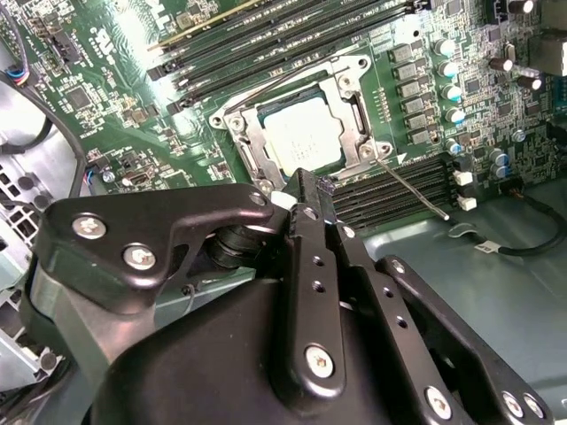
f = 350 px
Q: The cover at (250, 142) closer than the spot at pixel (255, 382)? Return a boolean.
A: False
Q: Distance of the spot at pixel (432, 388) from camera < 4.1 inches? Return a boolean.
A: True
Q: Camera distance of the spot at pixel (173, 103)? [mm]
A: 215 millimeters
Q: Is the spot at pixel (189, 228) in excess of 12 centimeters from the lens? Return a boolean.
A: False
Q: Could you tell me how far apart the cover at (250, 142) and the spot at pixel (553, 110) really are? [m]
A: 0.188 meters
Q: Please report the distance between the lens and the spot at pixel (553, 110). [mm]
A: 213 millimeters
